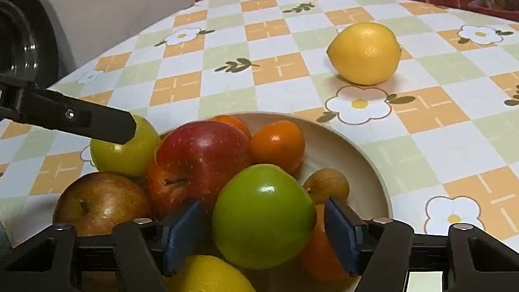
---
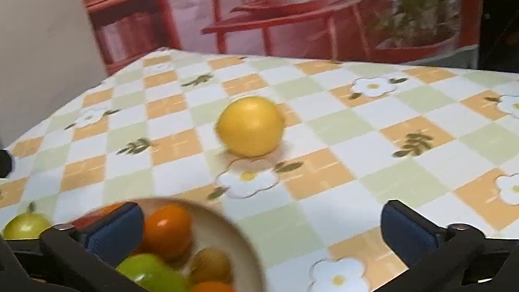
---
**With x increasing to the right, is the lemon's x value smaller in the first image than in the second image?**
No

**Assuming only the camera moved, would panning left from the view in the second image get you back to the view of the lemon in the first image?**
Yes

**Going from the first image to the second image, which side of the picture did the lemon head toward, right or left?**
Left

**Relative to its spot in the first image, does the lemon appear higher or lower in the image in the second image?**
Lower

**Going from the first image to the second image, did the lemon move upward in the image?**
No

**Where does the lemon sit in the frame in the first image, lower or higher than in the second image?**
Higher

